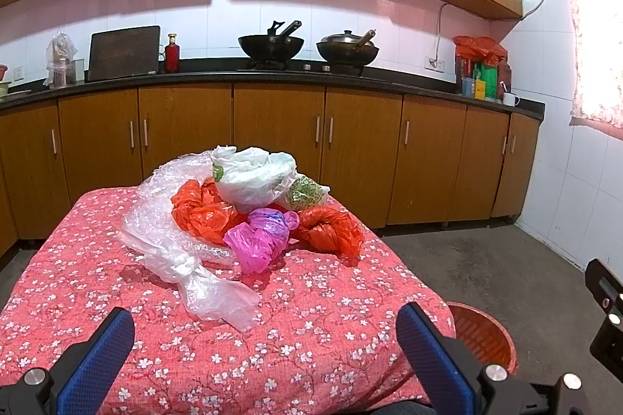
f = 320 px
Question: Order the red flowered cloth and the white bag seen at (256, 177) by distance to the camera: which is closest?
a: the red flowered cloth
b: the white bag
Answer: a

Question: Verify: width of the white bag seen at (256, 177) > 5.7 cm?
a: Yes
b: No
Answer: a

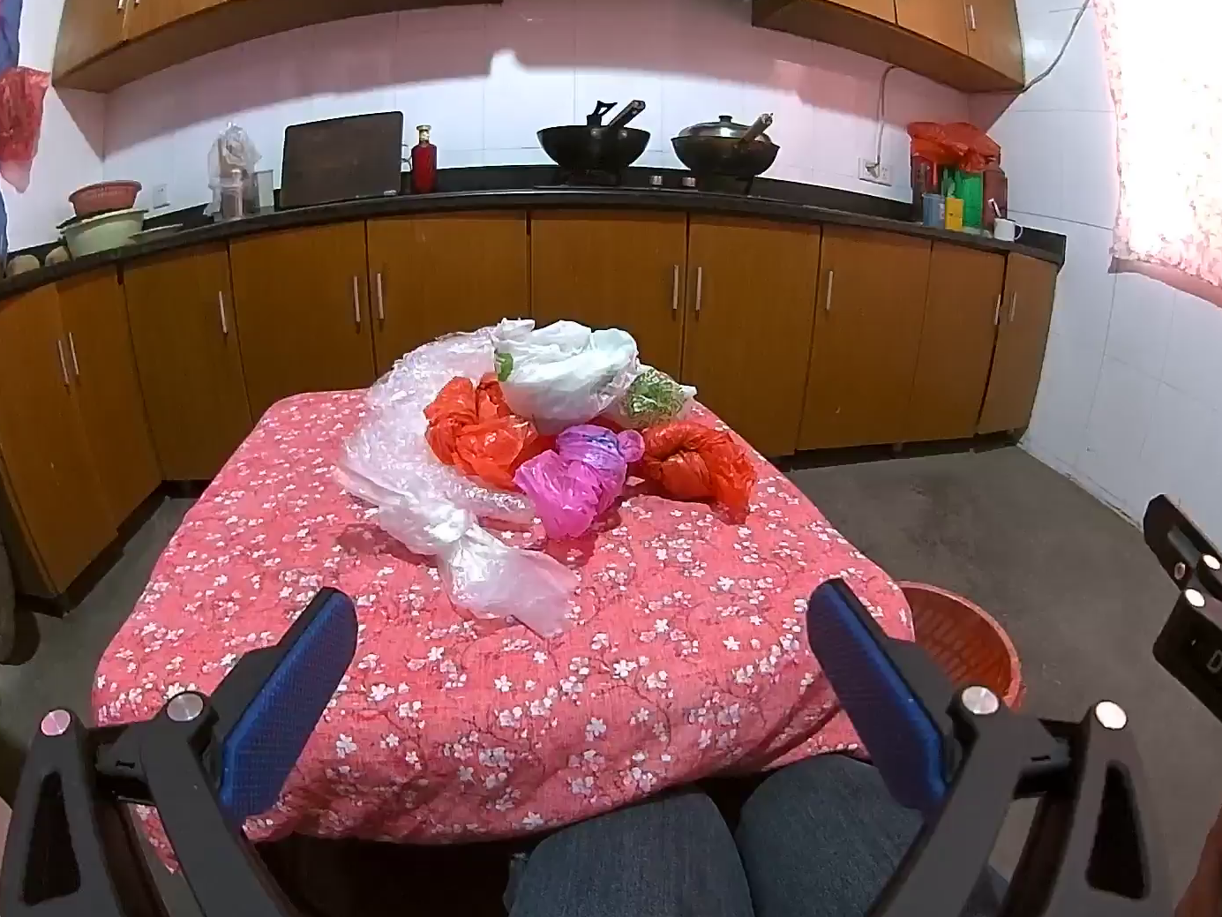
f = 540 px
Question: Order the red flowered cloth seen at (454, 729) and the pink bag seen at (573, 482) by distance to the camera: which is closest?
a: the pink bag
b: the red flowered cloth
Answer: b

